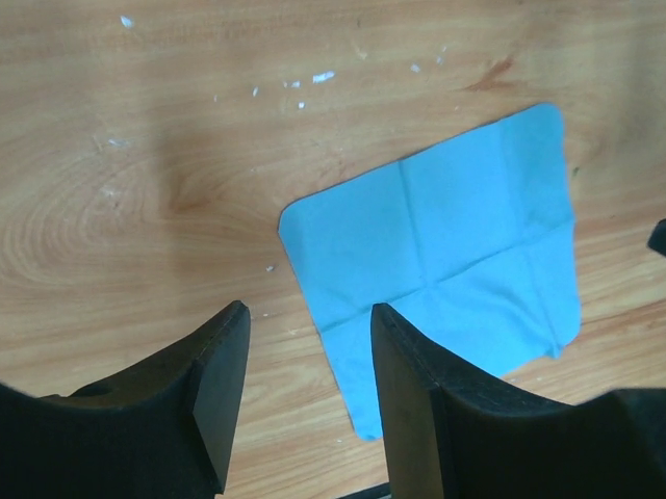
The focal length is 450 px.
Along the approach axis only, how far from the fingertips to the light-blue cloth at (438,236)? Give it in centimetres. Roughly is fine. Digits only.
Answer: 6
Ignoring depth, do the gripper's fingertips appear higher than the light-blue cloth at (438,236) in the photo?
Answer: no
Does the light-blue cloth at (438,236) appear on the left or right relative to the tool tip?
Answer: right
